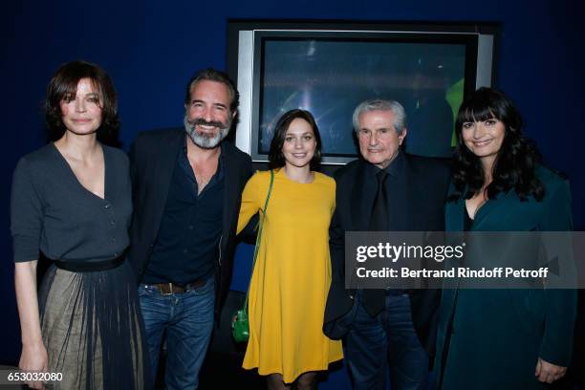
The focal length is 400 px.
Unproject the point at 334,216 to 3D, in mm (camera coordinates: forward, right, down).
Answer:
(2217, 233, 120)

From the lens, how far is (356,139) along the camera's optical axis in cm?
285

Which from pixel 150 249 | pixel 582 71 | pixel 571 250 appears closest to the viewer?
pixel 571 250

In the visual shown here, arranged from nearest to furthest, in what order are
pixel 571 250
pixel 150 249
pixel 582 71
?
pixel 571 250, pixel 150 249, pixel 582 71

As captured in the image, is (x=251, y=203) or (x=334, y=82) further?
(x=334, y=82)

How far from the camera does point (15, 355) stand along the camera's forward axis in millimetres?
3213

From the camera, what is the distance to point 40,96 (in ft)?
9.97

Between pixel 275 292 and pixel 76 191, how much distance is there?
42.5 inches

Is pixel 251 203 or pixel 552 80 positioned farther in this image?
pixel 552 80

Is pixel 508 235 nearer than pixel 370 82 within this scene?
Yes

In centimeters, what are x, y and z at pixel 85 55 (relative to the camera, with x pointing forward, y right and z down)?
(293, -153, -103)

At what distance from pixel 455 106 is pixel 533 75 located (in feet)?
1.90

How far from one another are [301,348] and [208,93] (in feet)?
4.84

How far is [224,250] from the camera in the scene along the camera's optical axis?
87.4 inches

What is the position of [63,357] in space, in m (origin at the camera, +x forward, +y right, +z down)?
(1.61, -0.93, 0.66)

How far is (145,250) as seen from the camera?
80.4 inches

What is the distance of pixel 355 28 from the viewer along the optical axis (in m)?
2.76

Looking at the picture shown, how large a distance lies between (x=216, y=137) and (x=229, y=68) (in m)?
0.91

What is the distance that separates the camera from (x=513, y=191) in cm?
176

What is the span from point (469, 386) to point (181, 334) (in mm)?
1522

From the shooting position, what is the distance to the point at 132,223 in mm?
2092

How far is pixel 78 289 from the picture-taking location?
1646mm

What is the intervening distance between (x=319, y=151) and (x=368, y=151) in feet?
1.22
